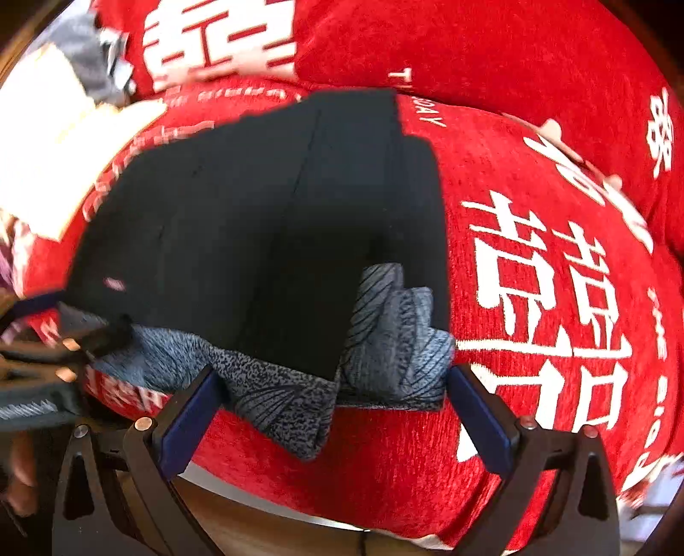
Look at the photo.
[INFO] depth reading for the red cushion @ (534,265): 16.2 centimetres.
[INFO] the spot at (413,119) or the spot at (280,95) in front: The spot at (413,119).
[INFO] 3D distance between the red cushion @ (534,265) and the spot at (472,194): 8.0 centimetres.
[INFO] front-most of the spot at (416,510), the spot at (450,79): The spot at (416,510).
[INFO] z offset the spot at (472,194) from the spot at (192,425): 12.1 centimetres.
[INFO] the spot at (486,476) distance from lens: 11.3 centimetres.
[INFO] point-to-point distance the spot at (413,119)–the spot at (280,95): 22.3 centimetres.
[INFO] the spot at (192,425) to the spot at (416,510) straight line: 14.4 centimetres.
